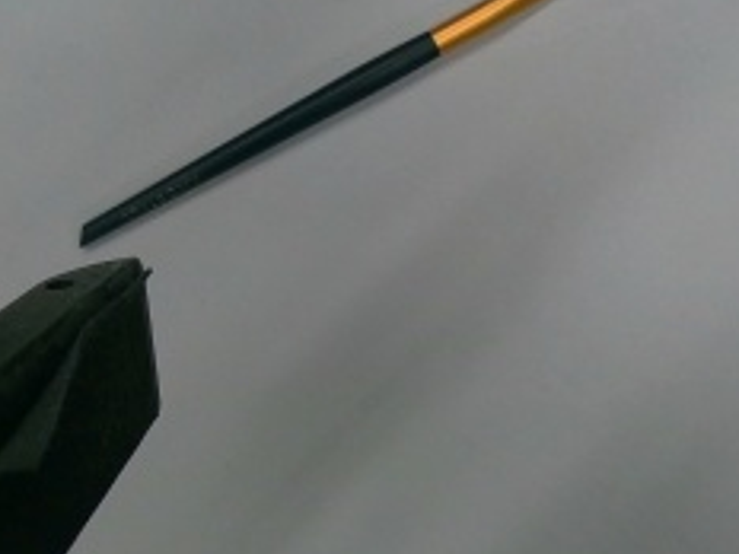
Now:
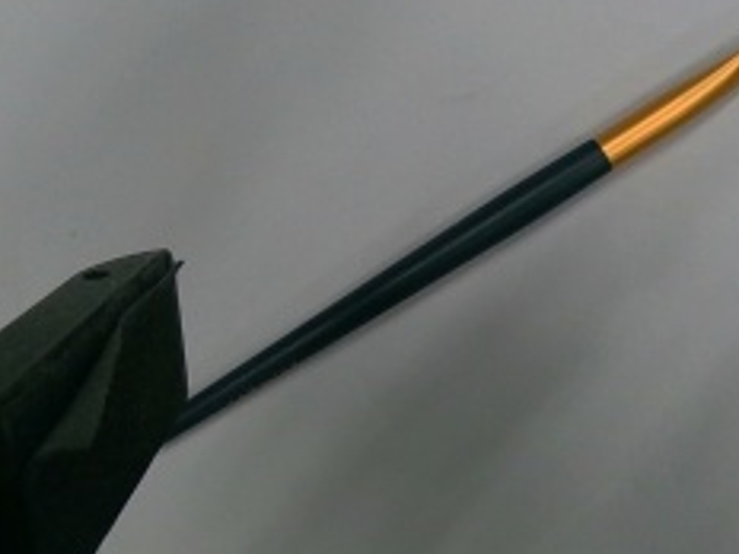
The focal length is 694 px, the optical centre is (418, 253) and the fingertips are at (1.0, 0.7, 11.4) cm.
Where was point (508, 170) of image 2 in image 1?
[367, 52]
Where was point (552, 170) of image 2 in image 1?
[394, 51]
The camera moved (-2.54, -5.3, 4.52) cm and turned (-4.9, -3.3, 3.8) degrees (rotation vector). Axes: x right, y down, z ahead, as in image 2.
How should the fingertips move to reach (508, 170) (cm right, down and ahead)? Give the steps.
In image 1: (367, 52)
Lens distortion: small
Without the rotation = (367, 52) rotated by (4.9, 3.3, -3.8) degrees = (391, -11)
Parallax in y = -11 - 170 = -181 px
Pixels from centre = -11 - 253 = -264 px
Depth = (focal length * move down - pixels from centre * move ahead) / parallax = (694 * (-5.3) - (-264) * 4.52) / (-181) = (-3678.2 - (-1193.28)) / (-181) = -2484.92 / (-181) = 13.7 cm
Right of the camera = (x - centre x) * depth / focal length = (508 - 418) * 13.7 / 694 = 1.8 cm
Down from the camera = (y - centre y) * depth / focal length = (170 - 253) * 13.7 / 694 = -1.6 cm
From the fingertips = (right, down, depth) - fingertips = (1.8, -1.6, 13.7) - (1.0, 0.7, 11.4) = (0.8, -2.3, 2.3) cm
Between the fingers? no
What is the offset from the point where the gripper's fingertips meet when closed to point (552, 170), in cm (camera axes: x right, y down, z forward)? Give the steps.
In image 1: (394, 51)
Lens distortion: small
Without the rotation = (394, 51) rotated by (4.9, 3.3, -3.8) degrees = (418, -14)
Parallax in y = -14 - 170 = -184 px
Pixels from centre = -14 - 253 = -267 px
Depth = (focal length * move down - pixels from centre * move ahead) / parallax = (694 * (-5.3) - (-267) * 4.52) / (-184) = (-3678.2 - (-1206.84)) / (-184) = -2471.36 / (-184) = 13.4 cm
Right of the camera = (x - centre x) * depth / focal length = (552 - 418) * 13.4 / 694 = 2.6 cm
Down from the camera = (y - centre y) * depth / focal length = (170 - 253) * 13.4 / 694 = -1.6 cm
From the fingertips = (right, down, depth) - fingertips = (2.6, -1.6, 13.4) - (1.0, 0.7, 11.4) = (1.6, -2.3, 2.0) cm
Between the fingers? no
